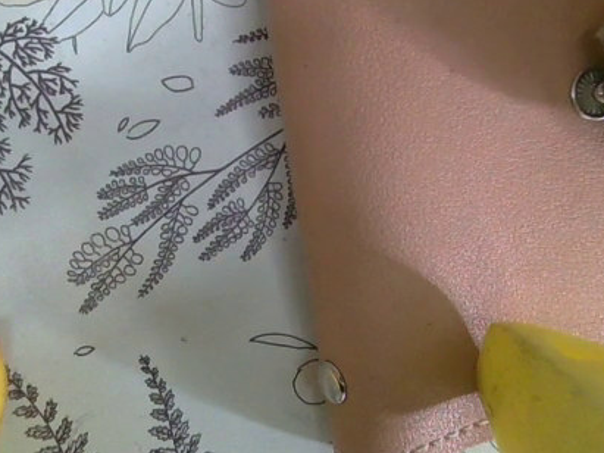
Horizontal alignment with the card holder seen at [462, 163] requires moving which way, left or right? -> Right.
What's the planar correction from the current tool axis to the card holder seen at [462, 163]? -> Right 35 millimeters / up 30 millimeters.
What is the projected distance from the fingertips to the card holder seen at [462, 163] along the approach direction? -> 12 millimeters.
